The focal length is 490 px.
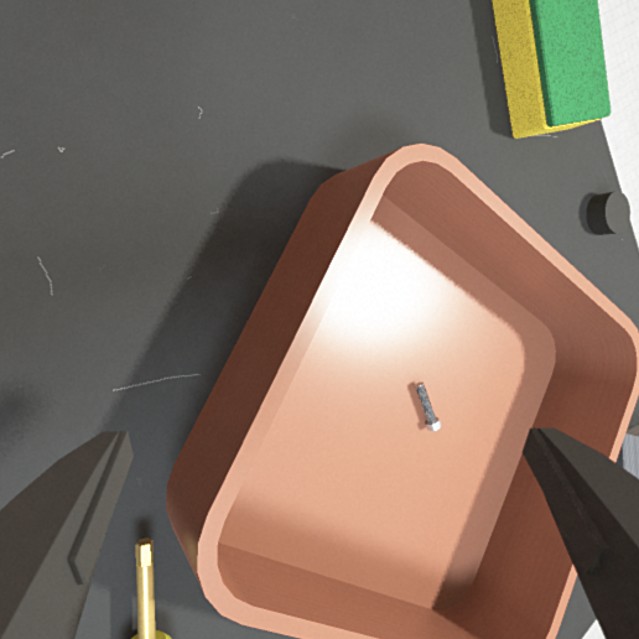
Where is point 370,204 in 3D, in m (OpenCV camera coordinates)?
(0.023, -0.051, 0.218)

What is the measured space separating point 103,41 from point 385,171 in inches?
5.55

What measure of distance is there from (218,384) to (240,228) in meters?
0.081

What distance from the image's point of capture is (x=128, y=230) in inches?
8.93

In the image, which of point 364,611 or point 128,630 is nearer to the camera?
point 128,630

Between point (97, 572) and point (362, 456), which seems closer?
point (97, 572)

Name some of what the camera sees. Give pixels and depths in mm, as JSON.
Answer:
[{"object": "sponge", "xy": [551, 48], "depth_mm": 309}, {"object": "bolt", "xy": [427, 408], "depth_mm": 307}, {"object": "bin", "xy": [358, 443], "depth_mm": 293}, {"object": "cap", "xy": [608, 213], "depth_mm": 375}]

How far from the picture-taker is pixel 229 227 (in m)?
0.250

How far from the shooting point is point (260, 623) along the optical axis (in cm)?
20.3

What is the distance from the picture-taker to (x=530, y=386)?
363 millimetres

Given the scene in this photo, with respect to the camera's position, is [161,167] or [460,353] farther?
[460,353]

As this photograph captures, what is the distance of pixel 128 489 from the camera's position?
0.234 m

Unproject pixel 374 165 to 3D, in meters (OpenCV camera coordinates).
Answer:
(0.026, -0.072, 0.226)

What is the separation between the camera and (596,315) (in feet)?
1.030

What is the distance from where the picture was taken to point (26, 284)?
0.208 meters

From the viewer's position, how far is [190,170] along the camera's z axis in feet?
0.784

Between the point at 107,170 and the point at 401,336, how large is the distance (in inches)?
7.37

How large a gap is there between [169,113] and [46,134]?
0.182ft
